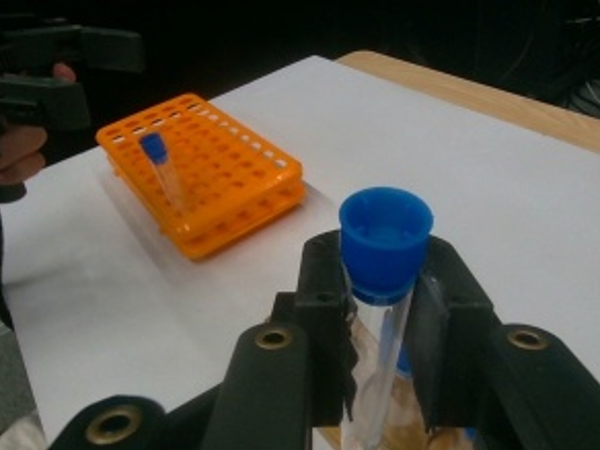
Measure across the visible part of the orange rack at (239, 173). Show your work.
Actual size ≈ 12.5 cm
Edges: (141, 200), (255, 134)
Size in the image = √((255 - 141)² + (200 - 134)²) = 132 px
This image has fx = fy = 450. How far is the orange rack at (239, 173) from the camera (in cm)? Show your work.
Depth = focal length × actual size / size in the image = 450 × 12.5 / 132 = 42.6 cm
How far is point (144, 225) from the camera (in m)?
0.44
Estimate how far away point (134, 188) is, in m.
0.42
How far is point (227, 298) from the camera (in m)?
0.35
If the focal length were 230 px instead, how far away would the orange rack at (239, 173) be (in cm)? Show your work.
Depth = focal length × actual size / size in the image = 230 × 12.5 / 132 = 21.8 cm
